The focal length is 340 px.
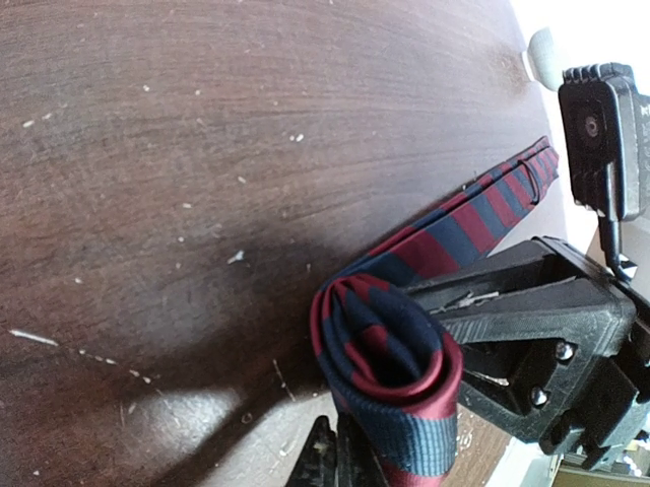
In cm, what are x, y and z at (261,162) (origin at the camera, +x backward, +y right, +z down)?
(-10.4, -2.3, -2.9)

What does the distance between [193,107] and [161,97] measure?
10 millimetres

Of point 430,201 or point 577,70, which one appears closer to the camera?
point 577,70

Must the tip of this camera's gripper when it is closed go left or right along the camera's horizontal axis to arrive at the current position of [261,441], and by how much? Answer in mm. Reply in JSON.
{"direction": "left", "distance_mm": 25}

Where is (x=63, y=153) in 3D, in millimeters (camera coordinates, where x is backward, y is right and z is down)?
(-63, -66, -24)

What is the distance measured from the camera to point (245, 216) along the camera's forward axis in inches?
3.93

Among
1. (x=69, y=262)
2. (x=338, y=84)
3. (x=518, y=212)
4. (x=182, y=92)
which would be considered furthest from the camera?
(x=518, y=212)

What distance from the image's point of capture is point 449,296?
0.126 metres

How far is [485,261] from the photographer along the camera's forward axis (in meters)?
0.131

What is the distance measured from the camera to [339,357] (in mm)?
86

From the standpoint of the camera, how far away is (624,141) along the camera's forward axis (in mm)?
78

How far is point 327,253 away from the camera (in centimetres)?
12.3

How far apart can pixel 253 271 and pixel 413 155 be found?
10.6cm

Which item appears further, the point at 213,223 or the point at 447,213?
the point at 447,213

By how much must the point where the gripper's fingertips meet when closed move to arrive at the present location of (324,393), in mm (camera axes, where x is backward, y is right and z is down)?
(-26, -5, -1)

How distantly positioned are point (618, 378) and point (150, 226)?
0.155 meters

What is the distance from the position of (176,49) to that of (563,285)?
147 mm

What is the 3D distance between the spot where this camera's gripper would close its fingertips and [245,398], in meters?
0.030

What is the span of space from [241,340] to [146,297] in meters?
0.031

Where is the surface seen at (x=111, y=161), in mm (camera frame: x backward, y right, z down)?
(-72, -57, -23)

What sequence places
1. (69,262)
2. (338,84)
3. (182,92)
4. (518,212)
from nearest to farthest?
(69,262) < (182,92) < (338,84) < (518,212)

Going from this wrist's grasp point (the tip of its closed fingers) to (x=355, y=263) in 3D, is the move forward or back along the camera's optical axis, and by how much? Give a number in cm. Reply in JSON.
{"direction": "forward", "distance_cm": 3.8}

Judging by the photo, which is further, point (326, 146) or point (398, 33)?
point (398, 33)

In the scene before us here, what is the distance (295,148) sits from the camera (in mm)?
113

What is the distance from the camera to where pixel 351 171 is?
0.436ft

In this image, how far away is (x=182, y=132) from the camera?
86mm
